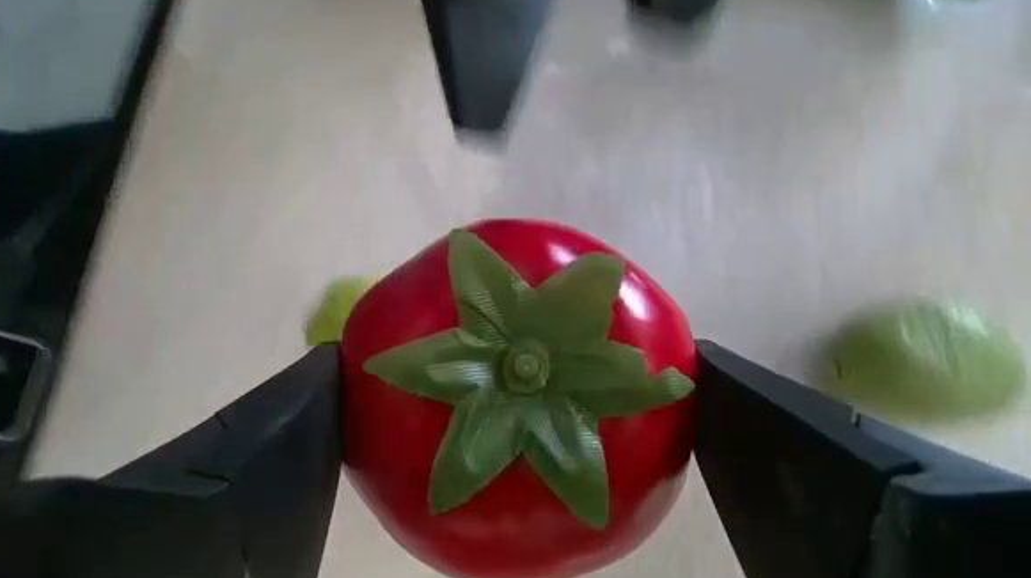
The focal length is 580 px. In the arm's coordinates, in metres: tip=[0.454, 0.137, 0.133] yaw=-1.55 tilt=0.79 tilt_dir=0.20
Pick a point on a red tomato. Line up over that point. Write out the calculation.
Red tomato: at (508, 399)
Where the gripper would land: (528, 366)
Gap right in the image ≈ -0.002 m
Gap up in the image ≈ -0.010 m
Image right, in the arm's axes = (cos(yaw), sin(yaw)) = (cos(-1.55), sin(-1.55)) = (0.021, -1.000)
Image up, in the arm's axes = (-sin(yaw), cos(yaw)) = (1.000, 0.021)
Move = gap right * image right + gap up * image up = -0.002 * (0.021, -1.000) + (-0.010) * (1.000, 0.021) = (-0.010, 0.002) m
New position = tip + move = (0.454, 0.137) + (-0.010, 0.002) = (0.444, 0.139) m
Length of the move = sqrt((-0.010)^2 + 0.002^2) = 0.010 m
Already lined up (within 0.02 m)? 0.010 < 0.02, so yes
